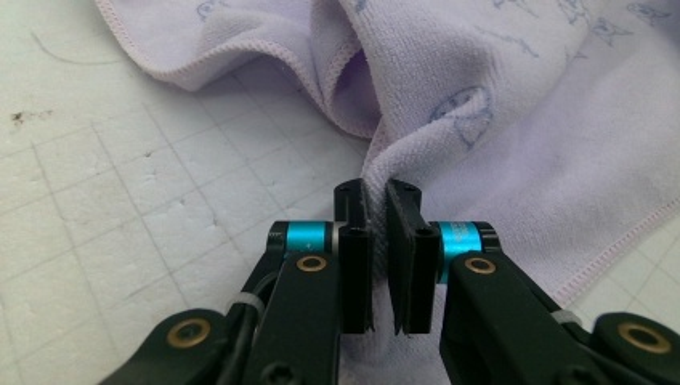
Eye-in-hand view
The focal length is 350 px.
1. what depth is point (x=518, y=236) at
It's 10.5 centimeters away.
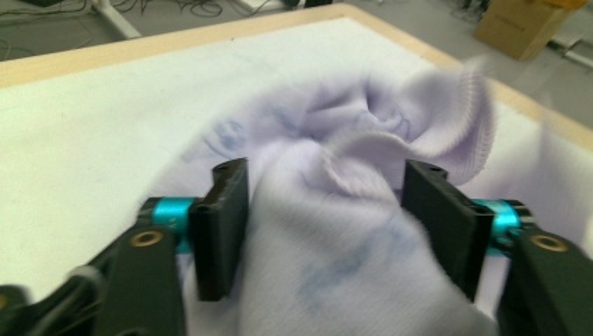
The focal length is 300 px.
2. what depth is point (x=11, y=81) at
It's 22.4 centimeters away.
